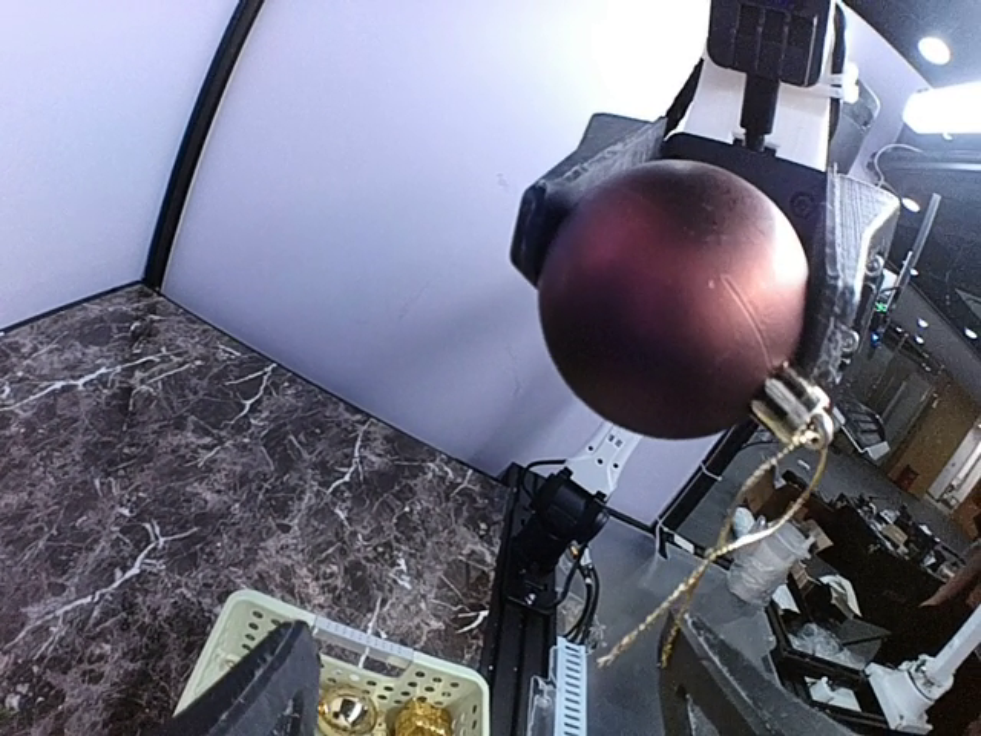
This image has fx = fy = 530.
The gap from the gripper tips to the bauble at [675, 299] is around 7.3 cm.
